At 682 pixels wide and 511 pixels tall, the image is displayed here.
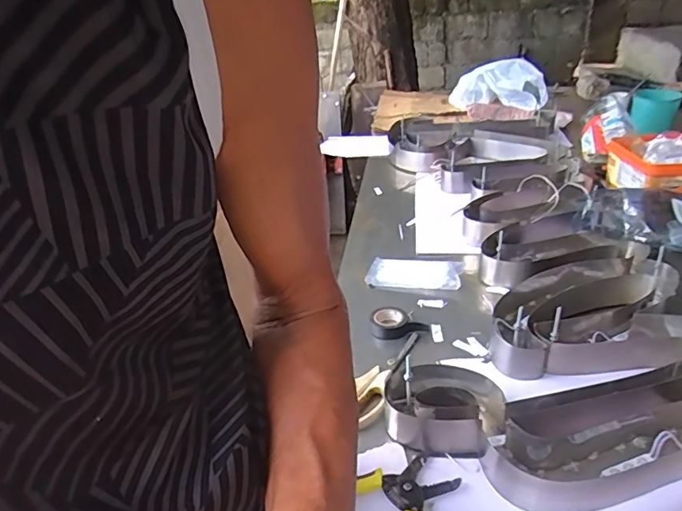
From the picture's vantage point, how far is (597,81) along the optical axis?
1.941 m

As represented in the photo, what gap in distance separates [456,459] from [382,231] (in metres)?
0.621

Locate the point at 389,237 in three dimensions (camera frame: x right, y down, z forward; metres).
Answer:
(0.102, -0.038, 1.062)

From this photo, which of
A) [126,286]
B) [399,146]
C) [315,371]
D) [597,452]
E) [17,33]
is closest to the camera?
[17,33]

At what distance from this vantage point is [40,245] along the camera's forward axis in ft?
0.571

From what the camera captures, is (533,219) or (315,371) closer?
(315,371)

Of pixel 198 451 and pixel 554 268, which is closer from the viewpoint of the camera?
pixel 198 451

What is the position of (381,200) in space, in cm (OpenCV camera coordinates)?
(10.0, -13.3, 124.1)

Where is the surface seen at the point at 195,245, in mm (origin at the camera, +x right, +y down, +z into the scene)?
(-67, -5, 236)

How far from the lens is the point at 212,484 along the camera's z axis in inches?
10.71

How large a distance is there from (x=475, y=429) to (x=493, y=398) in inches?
2.31

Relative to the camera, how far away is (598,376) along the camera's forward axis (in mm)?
636

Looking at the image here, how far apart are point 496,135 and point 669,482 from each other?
115.0 centimetres

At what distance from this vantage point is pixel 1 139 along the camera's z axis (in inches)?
6.17

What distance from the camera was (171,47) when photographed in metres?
0.191

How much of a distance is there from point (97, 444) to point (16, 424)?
0.038 meters

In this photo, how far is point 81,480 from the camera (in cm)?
22.3

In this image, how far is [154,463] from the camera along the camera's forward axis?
0.828 feet

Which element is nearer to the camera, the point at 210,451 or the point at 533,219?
the point at 210,451

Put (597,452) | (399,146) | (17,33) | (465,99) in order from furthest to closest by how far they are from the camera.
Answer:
(465,99) → (399,146) → (597,452) → (17,33)

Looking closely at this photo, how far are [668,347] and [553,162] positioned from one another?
0.725 metres

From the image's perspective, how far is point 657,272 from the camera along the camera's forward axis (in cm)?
76.3

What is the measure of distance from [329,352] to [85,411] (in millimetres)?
167
